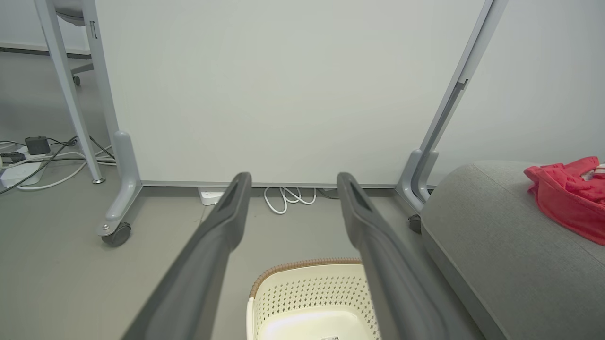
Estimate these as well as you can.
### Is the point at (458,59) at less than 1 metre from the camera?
Yes.

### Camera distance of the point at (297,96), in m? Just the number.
0.653

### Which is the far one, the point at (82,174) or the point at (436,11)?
point at (82,174)

